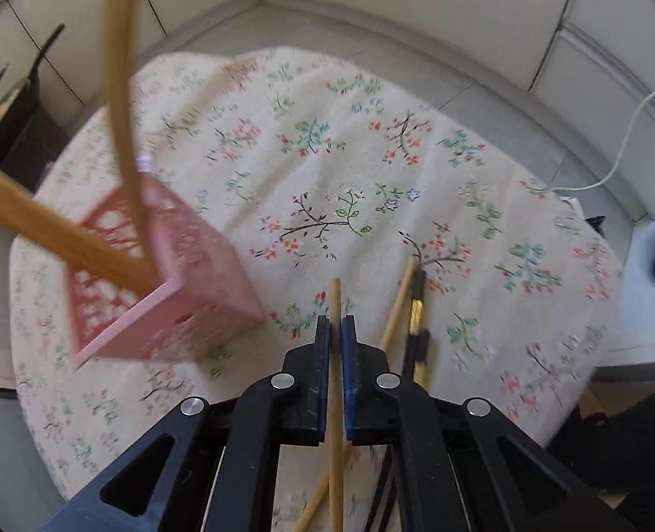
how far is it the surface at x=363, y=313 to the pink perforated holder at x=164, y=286 Around 4.8in.
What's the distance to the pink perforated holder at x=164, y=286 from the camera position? Around 3.5in.
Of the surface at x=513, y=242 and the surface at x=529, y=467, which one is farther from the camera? The surface at x=513, y=242.
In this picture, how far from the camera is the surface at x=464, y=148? Around 8.1in.
